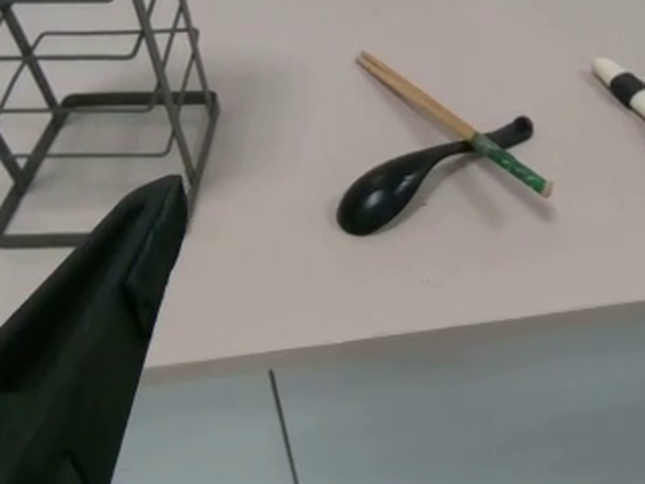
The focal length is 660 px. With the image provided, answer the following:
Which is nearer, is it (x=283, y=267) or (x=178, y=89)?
(x=283, y=267)

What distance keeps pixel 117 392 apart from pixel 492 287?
0.291 meters

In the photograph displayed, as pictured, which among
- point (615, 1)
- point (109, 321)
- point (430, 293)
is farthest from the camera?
point (615, 1)

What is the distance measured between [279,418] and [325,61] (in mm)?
297

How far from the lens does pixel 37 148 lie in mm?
475

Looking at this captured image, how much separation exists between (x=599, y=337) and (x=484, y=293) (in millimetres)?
88

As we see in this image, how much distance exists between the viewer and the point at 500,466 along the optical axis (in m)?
0.505

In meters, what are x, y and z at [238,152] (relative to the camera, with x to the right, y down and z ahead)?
(-0.056, -0.063, 0.470)

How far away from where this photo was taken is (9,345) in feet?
0.290

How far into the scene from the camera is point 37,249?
417 millimetres

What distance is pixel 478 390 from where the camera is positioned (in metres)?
0.415

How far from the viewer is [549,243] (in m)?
0.384

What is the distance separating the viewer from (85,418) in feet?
0.294

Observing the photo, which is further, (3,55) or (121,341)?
(3,55)

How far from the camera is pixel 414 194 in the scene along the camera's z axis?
1.321 ft

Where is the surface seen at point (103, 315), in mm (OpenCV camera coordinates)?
(-30, 10, 95)

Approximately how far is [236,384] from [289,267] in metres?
0.072

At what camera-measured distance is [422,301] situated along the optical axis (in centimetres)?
36.0

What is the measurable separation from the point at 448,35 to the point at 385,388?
333 millimetres

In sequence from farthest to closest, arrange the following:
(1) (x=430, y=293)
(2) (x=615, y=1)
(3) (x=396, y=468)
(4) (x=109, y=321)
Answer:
(2) (x=615, y=1) > (3) (x=396, y=468) > (1) (x=430, y=293) > (4) (x=109, y=321)

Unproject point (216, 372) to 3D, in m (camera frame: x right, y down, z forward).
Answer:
(-0.053, 0.067, 0.348)

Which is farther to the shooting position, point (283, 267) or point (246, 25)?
point (246, 25)

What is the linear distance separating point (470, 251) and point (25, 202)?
0.284 metres
